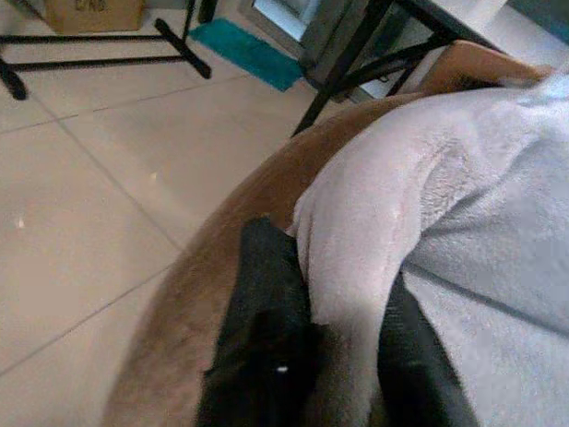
Relative to the camera, pixel x=500, y=145 sits at a depth of 8.0 centimeters.
Relative to the camera, pixel x=87, y=172 sits at a depth of 91.7 centimeters.
Relative to the camera, pixel x=521, y=263 sits at a depth of 8.9 centimeters.
Relative to the camera, pixel x=539, y=244 sits at a depth of 8.8 centimeters.
Relative to the camera, pixel x=537, y=207 sits at a depth of 8.5 centimeters.
Relative to the camera, pixel x=380, y=198 sits at a depth of 6.6 centimeters.
